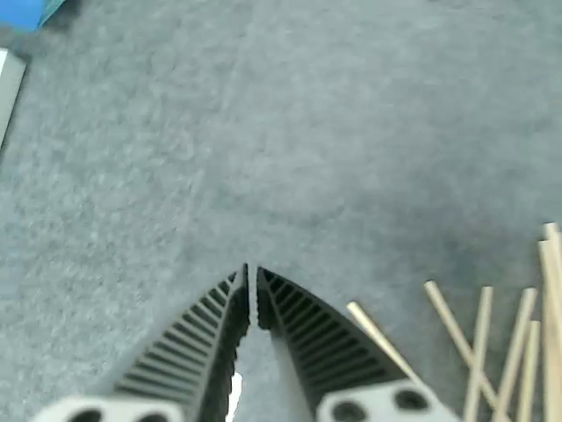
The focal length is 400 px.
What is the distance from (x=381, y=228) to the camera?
287 mm

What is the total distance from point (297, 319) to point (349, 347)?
1.7 centimetres

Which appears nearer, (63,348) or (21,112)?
(63,348)

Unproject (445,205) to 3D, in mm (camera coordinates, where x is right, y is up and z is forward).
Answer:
(120, 4, 288)

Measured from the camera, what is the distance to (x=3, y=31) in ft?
1.07

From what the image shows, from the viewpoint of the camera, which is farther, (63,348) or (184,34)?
(184,34)

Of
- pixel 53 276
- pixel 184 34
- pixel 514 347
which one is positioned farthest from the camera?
pixel 184 34

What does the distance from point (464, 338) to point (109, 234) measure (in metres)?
0.26

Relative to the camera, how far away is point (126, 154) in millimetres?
305

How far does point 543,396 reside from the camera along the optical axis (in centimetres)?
26.4

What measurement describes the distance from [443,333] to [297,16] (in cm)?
26.2

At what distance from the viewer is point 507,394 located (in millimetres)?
264

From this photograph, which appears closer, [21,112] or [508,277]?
[508,277]

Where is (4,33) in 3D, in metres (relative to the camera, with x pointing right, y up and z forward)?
(-0.227, 0.147, 0.326)

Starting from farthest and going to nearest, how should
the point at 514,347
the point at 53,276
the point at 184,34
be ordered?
1. the point at 184,34
2. the point at 53,276
3. the point at 514,347

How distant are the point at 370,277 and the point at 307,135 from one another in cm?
11.4

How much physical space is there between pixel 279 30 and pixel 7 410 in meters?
0.34

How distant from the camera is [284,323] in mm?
101

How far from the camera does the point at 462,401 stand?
0.874ft

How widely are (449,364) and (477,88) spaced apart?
0.662ft

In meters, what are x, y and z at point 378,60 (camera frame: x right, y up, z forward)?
(0.076, 0.117, 0.308)

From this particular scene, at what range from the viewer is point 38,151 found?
1.010 ft

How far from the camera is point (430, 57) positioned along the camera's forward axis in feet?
1.01
